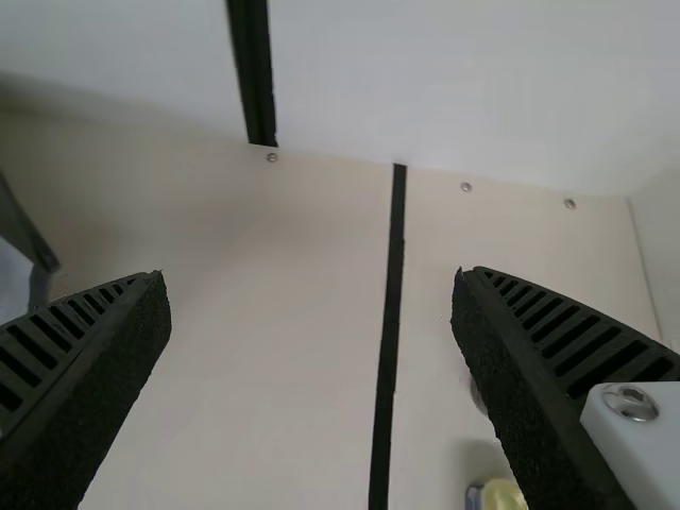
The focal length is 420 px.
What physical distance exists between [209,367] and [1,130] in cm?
42.5

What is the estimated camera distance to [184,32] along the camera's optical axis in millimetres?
420

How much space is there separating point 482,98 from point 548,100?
6.9 centimetres

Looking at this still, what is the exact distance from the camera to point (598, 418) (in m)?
0.06

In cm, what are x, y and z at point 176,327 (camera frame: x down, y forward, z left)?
(7.6, 43.3, 17.1)

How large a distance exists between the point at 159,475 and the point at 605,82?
56.8 centimetres

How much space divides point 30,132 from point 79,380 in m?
0.61

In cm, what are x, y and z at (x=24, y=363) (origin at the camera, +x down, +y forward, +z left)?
(2.0, 7.4, 5.7)

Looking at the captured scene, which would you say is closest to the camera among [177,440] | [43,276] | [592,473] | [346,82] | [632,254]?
[592,473]

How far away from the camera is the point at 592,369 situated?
0.07 m

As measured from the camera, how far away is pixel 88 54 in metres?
0.46

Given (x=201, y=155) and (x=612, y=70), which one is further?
(x=201, y=155)

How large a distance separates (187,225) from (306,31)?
0.25 metres

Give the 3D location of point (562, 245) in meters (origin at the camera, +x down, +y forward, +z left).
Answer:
(-0.011, 0.520, -0.278)

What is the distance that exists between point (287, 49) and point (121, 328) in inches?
15.93

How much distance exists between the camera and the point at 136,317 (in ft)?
0.32

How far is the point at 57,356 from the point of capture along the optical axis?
77 millimetres

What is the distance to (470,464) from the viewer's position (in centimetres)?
39.7

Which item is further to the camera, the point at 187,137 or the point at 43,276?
the point at 187,137

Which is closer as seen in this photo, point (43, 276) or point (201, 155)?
point (43, 276)

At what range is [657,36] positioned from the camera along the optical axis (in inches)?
14.54

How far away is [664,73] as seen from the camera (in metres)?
0.40

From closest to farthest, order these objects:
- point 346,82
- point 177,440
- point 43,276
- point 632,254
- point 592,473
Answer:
1. point 592,473
2. point 43,276
3. point 177,440
4. point 346,82
5. point 632,254
